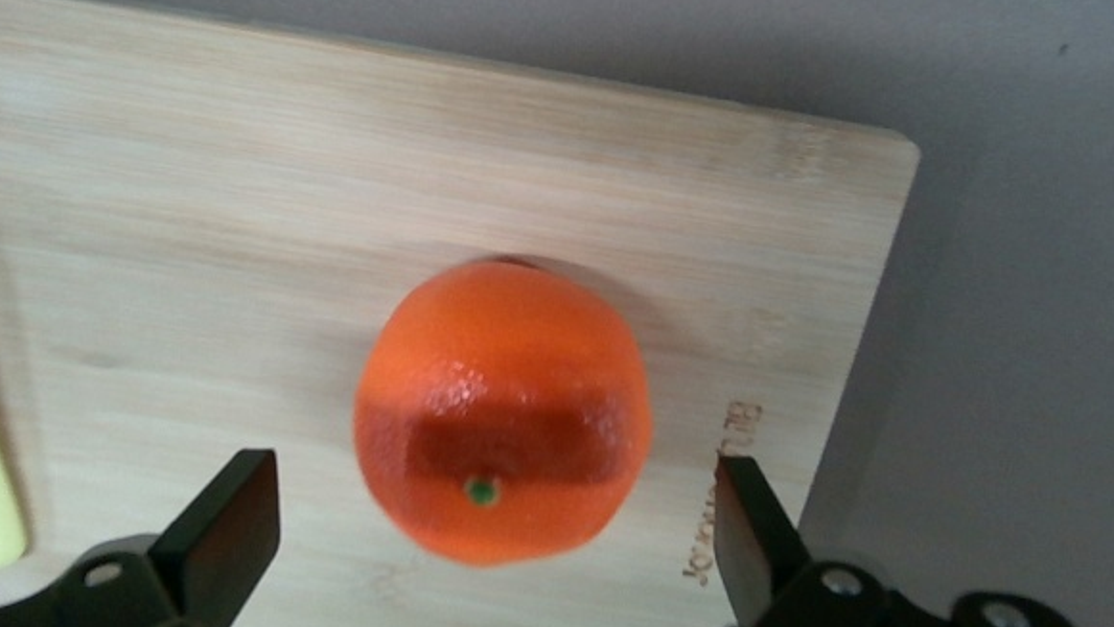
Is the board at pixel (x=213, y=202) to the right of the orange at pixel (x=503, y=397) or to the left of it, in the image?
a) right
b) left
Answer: b
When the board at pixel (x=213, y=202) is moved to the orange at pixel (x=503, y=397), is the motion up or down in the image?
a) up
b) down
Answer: b
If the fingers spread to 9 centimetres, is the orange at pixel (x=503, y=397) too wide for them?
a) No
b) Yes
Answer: a
